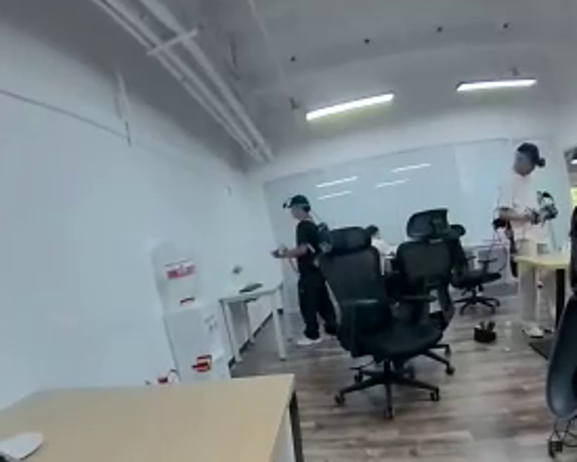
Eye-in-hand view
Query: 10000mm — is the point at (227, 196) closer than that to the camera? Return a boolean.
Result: True
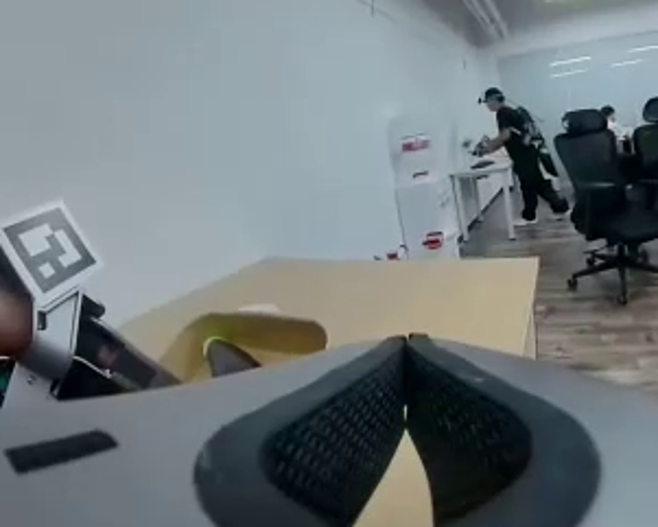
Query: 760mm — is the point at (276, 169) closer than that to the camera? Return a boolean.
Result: False
